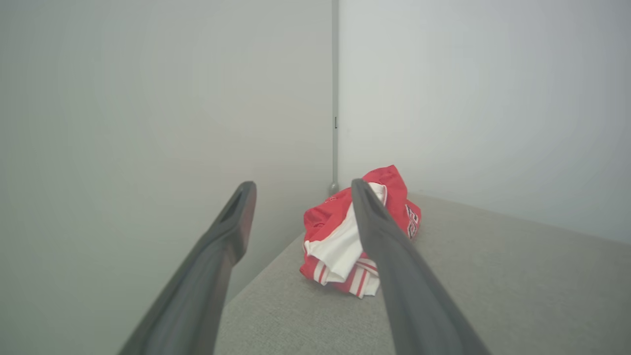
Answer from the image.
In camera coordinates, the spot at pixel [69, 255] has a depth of 0.31 meters.
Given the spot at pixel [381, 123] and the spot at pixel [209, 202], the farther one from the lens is the spot at pixel [381, 123].
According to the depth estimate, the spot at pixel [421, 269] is 0.06 meters from the camera.
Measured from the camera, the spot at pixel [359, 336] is 0.25 meters away.
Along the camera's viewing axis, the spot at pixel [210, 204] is 0.48 meters out.
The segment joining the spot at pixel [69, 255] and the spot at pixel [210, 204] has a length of 0.22 meters.
